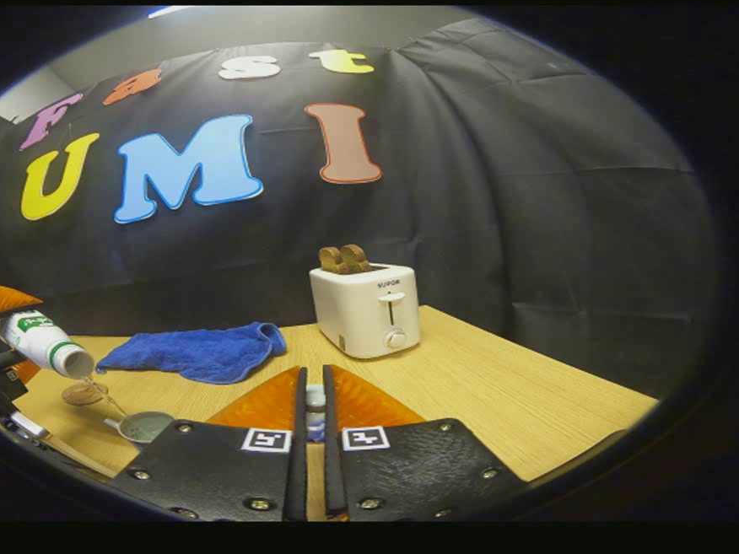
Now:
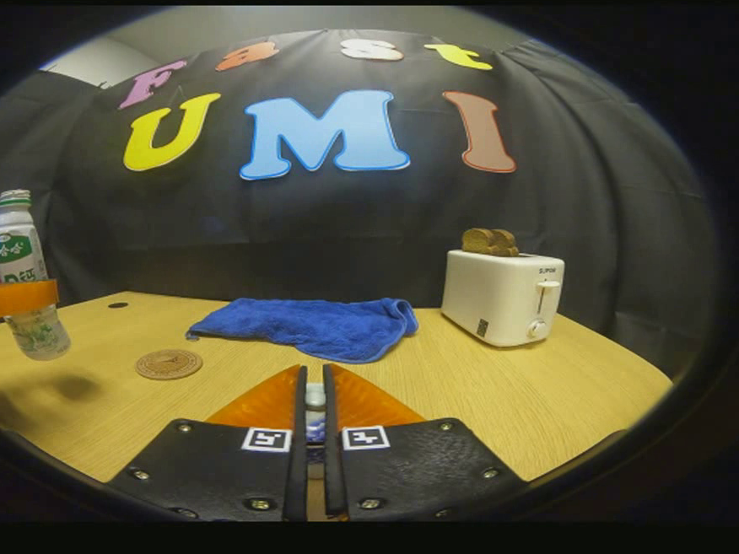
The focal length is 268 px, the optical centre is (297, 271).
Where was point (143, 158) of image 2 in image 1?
[36, 206]
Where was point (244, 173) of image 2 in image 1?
[117, 217]
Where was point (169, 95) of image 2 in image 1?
[60, 135]
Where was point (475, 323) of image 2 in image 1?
[336, 338]
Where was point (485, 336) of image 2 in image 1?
[346, 350]
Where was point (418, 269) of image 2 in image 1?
[292, 289]
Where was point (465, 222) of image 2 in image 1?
[330, 238]
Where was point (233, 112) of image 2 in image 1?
[109, 152]
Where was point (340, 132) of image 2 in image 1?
[198, 166]
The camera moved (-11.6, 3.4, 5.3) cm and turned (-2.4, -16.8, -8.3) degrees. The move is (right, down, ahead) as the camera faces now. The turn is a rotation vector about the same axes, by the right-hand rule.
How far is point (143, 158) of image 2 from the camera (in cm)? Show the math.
Match in image 1: (36, 206)
Lens distortion: too large to triangulate
Depth: about 69.5 cm
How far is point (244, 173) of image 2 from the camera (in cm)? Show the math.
Match in image 1: (117, 217)
Lens distortion: too large to triangulate
Depth: about 62.0 cm
